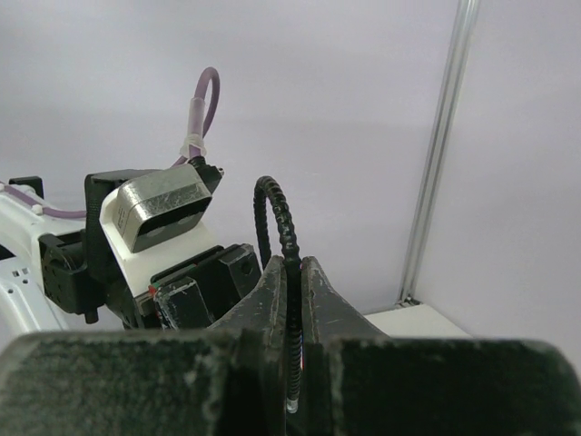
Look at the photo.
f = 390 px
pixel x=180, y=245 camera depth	230 mm
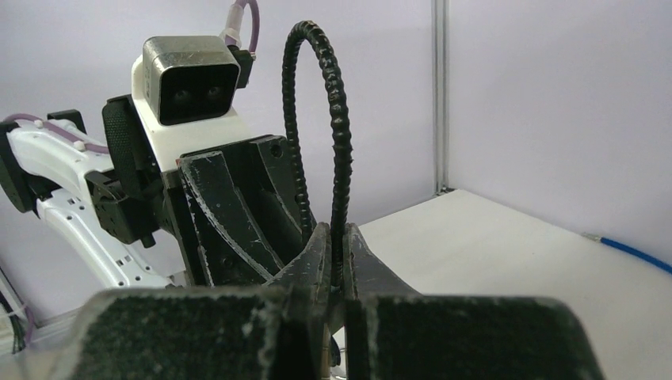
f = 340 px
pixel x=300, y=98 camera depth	776 mm
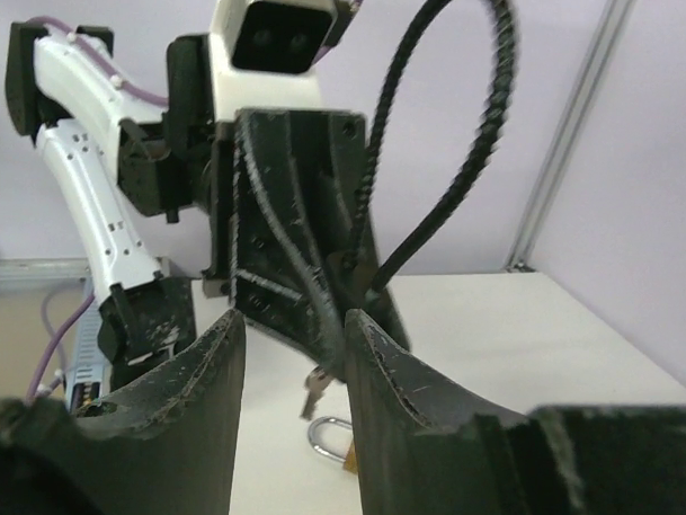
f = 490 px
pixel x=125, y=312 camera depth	455 mm
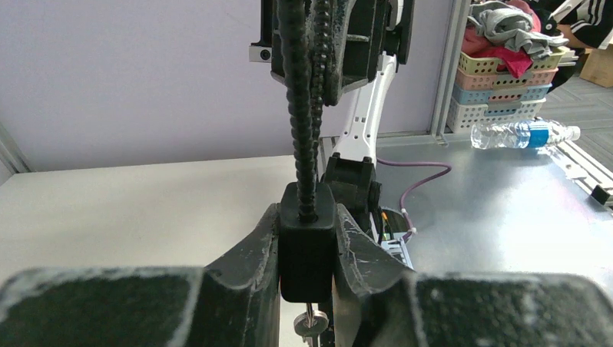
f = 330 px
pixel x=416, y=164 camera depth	719 mm
